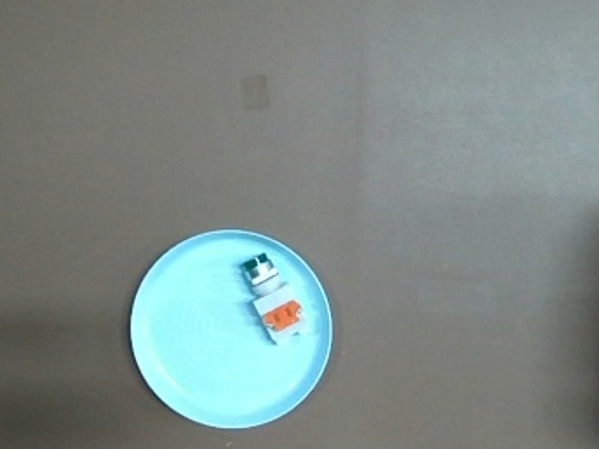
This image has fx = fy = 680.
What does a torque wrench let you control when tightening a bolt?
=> It lets you control how much twisting force is applied to the bolt.
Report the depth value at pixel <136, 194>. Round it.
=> 24 in
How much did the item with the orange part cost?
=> Can't tell from the photo.
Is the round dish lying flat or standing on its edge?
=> It is lying flat on the surface.
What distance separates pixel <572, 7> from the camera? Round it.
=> 24 in
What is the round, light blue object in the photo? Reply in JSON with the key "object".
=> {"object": "plate"}
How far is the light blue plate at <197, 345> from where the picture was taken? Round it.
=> 24 in
